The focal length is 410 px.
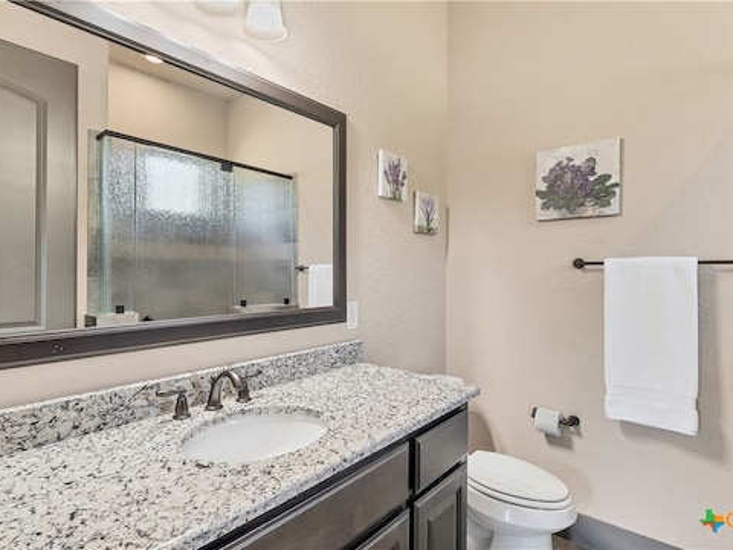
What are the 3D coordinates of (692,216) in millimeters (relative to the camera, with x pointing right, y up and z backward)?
(1278, 234, -1750)

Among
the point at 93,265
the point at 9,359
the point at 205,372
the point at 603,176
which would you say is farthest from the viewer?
the point at 603,176

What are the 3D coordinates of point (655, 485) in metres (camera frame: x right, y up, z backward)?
(1.19, -0.87, -1.82)

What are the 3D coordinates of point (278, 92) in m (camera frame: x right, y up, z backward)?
(-0.31, 0.63, -1.39)

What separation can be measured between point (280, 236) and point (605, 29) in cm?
173

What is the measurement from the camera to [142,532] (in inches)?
22.0

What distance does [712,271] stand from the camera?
1.72m

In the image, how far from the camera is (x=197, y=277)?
3.87 feet

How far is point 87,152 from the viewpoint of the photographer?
94cm

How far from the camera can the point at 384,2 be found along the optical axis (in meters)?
1.88

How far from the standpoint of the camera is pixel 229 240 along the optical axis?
1277 millimetres

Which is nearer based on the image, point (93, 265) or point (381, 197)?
point (93, 265)

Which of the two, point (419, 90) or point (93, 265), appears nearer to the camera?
point (93, 265)

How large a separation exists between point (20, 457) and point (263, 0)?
54.1 inches

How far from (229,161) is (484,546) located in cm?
183

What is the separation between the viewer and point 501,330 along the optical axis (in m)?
2.18

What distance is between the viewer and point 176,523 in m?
0.59

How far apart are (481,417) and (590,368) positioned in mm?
597

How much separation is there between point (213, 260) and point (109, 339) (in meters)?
0.37

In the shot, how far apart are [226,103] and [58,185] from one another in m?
0.56

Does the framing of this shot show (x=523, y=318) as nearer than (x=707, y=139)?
No

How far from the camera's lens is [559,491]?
1629 mm

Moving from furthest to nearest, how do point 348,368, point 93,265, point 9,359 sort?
1. point 348,368
2. point 93,265
3. point 9,359
